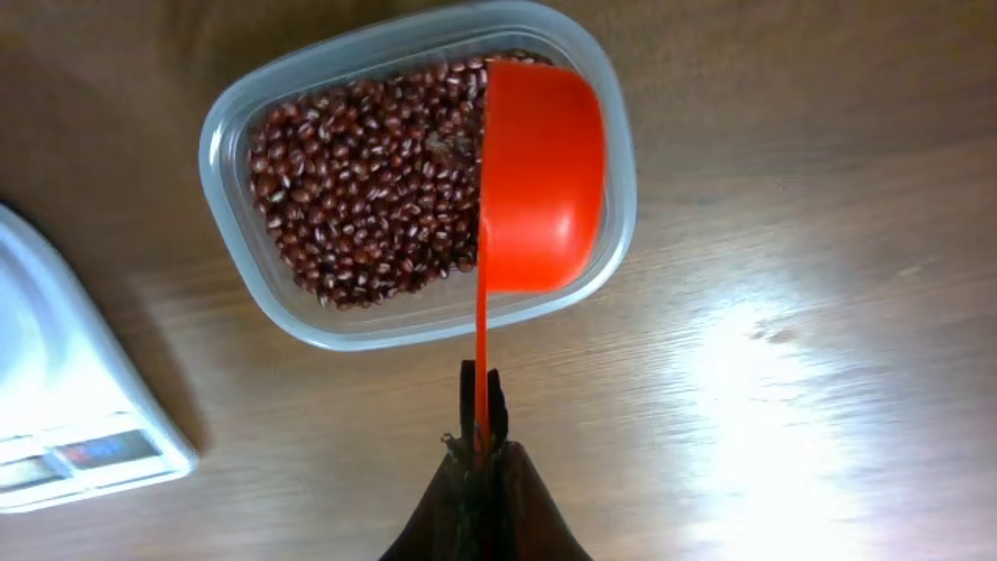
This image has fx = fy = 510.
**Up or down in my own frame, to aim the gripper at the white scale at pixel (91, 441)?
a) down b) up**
a) down

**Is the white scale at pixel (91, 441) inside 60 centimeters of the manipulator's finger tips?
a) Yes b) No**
a) Yes

